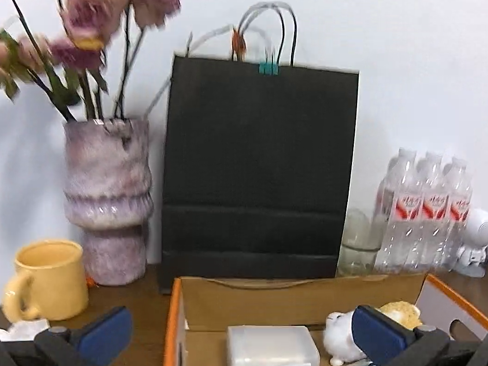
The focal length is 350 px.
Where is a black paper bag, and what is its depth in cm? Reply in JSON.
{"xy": [258, 150], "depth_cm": 44.9}
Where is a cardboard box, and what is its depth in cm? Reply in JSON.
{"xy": [204, 307], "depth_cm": 38.9}
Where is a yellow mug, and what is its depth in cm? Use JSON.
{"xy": [47, 286], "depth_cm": 36.7}
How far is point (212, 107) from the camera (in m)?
0.429
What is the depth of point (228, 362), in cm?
32.6
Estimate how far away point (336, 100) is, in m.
0.433
